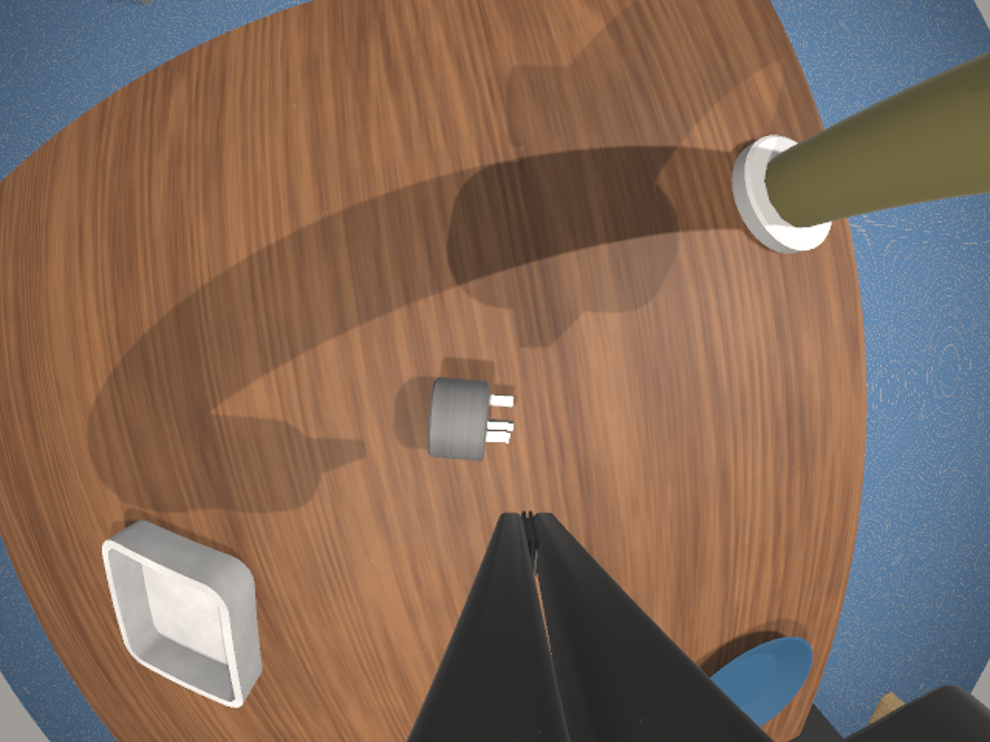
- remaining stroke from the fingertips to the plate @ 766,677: 5.8 inches
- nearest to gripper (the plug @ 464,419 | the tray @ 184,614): The plug
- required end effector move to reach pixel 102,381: Left: 13.3 inches / up: 1.1 inches / forward: 5.6 inches
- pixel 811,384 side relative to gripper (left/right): Right
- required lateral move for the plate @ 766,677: Right
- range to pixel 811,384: 11.1 inches
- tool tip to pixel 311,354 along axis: 5.7 inches
